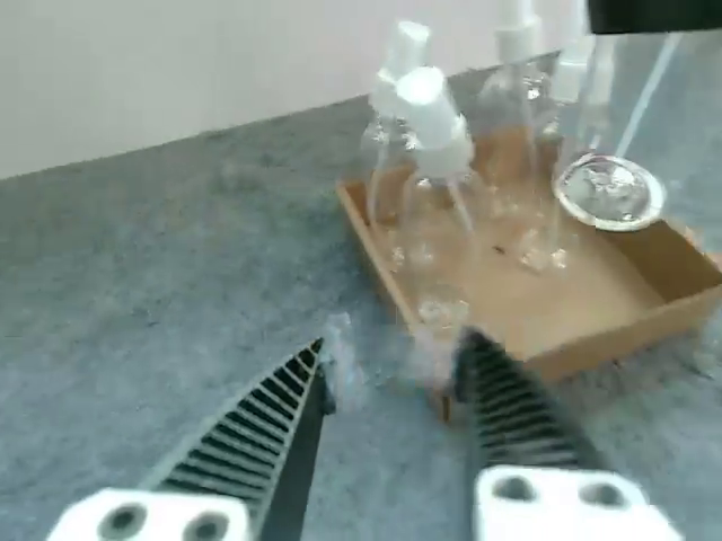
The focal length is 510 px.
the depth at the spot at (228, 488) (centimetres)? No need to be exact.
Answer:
8 cm
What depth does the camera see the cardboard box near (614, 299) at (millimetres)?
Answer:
289 mm
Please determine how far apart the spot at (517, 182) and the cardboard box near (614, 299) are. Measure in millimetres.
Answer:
105 mm
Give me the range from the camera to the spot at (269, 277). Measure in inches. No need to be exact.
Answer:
13 in
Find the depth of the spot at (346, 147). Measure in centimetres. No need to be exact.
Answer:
41 cm
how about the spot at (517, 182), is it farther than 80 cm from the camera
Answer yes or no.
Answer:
No
